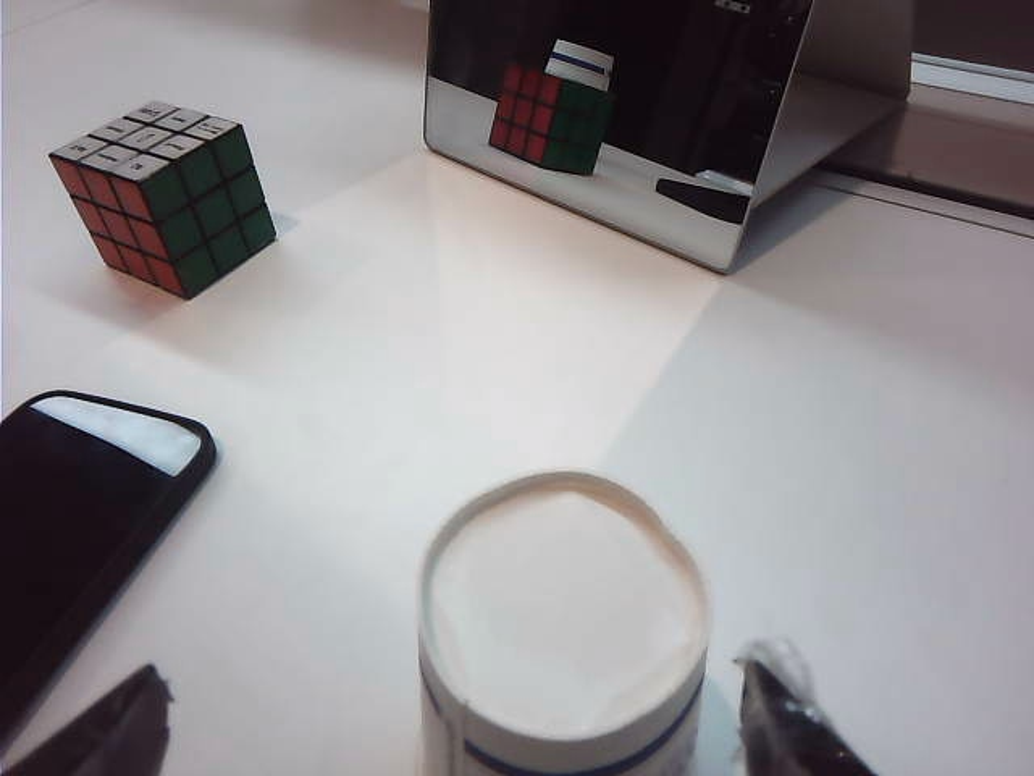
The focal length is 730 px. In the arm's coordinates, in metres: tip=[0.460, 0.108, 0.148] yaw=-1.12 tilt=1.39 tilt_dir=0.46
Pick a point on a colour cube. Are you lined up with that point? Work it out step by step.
Colour cube: pixel (163, 185)
Spot straight below the gripper: (473, 773)
Error right in the image ≈ -0.143 m
Error up in the image ≈ 0.225 m
Image right, in the arm's axes = (cos(yaw), sin(yaw)) = (cos(-1.12), sin(-1.12)) = (0.436, -0.900)
Image up, in the arm's axes = (-sin(yaw), cos(yaw)) = (0.900, 0.436)
Move = error right * image right + error up * image up = -0.143 * (0.436, -0.900) + 0.225 * (0.900, 0.436) = (0.140, 0.227) m
Target = tip + move = (0.460, 0.108) + (0.140, 0.227) = (0.600, 0.335) m
Distance to move = sqrt(0.140^2 + 0.227^2) = 0.267 m
Lined up (within 0.02 m)? 0.267 >= 0.02, so no
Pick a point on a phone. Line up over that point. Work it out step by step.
Phone: pixel (99, 472)
Spot straight below the gripper: (473, 773)
Error right in the image ≈ -0.139 m
Error up in the image ≈ 0.115 m
Image right, in the arm's axes = (cos(yaw), sin(yaw)) = (cos(-1.12), sin(-1.12)) = (0.436, -0.900)
Image up, in the arm's axes = (-sin(yaw), cos(yaw)) = (0.900, 0.436)
Move = error right * image right + error up * image up = -0.139 * (0.436, -0.900) + 0.115 * (0.900, 0.436) = (0.043, 0.175) m
Target = tip + move = (0.460, 0.108) + (0.043, 0.175) = (0.503, 0.283) m
Distance to move = sqrt(0.043^2 + 0.175^2) = 0.180 m
Lined up already (within 0.02 m)? 0.180 >= 0.02, so no
